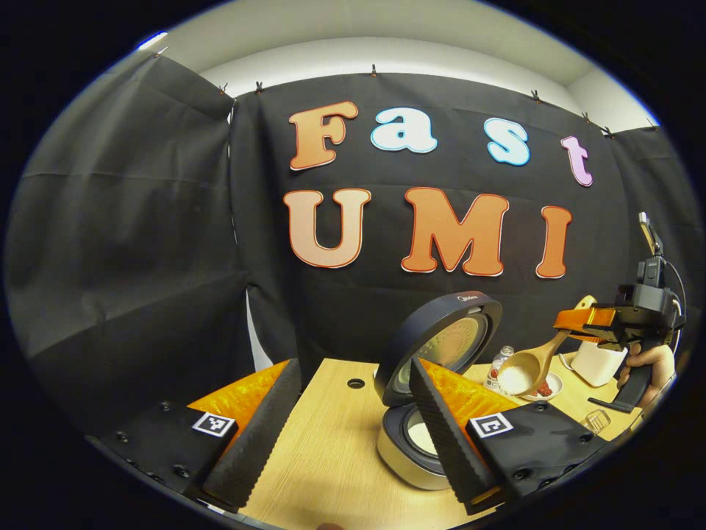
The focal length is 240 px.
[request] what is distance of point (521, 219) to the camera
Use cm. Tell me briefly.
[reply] Seen from the camera, point (521, 219) lies at a depth of 64.9 cm.
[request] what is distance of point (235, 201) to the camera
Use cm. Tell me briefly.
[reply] Seen from the camera, point (235, 201) lies at a depth of 85.1 cm.
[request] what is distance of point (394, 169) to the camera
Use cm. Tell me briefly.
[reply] Seen from the camera, point (394, 169) lies at a depth of 71.3 cm.
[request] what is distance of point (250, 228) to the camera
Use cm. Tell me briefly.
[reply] Seen from the camera, point (250, 228) lies at a depth of 87.9 cm.
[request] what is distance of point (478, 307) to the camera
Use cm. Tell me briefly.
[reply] Seen from the camera, point (478, 307) lies at a depth of 29.3 cm.
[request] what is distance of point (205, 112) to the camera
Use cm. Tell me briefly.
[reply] Seen from the camera, point (205, 112) lies at a depth of 61.0 cm.
